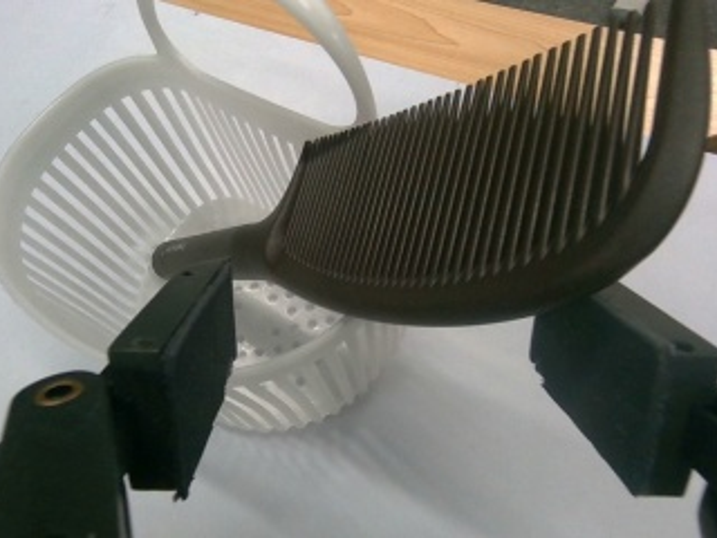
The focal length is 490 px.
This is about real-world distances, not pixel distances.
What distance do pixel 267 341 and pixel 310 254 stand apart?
0.319ft

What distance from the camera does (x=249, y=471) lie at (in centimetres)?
19.2

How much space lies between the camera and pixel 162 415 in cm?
6.7

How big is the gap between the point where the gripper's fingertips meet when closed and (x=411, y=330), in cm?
10.3

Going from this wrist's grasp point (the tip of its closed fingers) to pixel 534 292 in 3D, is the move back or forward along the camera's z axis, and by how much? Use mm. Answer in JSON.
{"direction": "back", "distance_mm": 37}

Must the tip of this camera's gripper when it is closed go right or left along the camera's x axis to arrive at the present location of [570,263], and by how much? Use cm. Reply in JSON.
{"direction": "right", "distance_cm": 2.6}

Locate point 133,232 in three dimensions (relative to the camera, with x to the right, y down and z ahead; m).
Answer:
(-0.102, -0.017, 0.216)

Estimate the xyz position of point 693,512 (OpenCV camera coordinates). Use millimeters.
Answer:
(114, 83, 170)

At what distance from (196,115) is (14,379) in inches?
6.04

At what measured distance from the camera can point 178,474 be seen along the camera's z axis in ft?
0.230

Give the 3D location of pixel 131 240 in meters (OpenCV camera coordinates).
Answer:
(-0.103, -0.013, 0.216)

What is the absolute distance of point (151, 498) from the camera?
19.2cm

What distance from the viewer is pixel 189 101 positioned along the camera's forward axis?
0.186m

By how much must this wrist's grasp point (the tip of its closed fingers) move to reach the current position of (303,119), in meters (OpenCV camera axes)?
(-0.021, -0.052, 0.036)

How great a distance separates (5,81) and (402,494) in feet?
1.234

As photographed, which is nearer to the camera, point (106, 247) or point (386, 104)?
point (106, 247)

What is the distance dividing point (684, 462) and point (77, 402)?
83 millimetres

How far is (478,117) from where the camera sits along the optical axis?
98 millimetres

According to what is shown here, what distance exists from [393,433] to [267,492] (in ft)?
0.177

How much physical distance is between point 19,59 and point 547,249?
1.358 feet

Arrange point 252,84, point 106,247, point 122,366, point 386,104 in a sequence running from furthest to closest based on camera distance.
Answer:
1. point 252,84
2. point 386,104
3. point 106,247
4. point 122,366

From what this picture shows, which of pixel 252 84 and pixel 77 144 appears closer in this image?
pixel 77 144

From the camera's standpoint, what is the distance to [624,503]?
0.173 meters

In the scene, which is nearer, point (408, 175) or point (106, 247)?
point (408, 175)

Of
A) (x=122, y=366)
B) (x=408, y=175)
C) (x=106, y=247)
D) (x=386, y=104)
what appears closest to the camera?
(x=122, y=366)

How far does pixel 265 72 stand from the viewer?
12.04 inches

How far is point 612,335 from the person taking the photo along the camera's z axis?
75 millimetres
